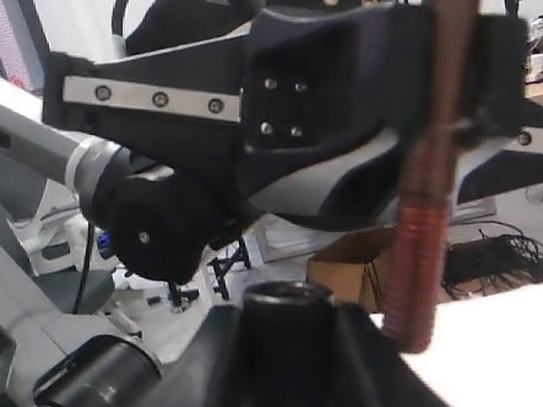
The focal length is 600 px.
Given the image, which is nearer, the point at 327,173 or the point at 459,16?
the point at 459,16

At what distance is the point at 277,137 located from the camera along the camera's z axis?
160 millimetres

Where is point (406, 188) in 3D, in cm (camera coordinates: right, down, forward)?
(2.4, -0.3, 10.5)

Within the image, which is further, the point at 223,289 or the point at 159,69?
the point at 223,289

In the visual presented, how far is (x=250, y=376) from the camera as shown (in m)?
0.108

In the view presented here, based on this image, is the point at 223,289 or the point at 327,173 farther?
the point at 223,289

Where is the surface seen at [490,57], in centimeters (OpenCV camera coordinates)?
(3.7, -2.4, 9.9)

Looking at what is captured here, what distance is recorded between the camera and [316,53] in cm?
14.3

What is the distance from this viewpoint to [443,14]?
0.097 metres

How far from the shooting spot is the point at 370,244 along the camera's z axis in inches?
88.51

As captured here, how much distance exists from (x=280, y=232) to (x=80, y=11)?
221.7cm

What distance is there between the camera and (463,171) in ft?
0.359

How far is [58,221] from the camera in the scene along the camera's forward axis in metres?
2.438

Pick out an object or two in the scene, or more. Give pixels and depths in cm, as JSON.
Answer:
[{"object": "bolt", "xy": [439, 152], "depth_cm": 10.1}, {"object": "black sleeve", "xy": [288, 378], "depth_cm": 10.6}]

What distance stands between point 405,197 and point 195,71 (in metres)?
0.090

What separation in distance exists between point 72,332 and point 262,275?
244.0 cm

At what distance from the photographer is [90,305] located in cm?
207.0

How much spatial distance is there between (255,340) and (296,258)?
9.358 feet
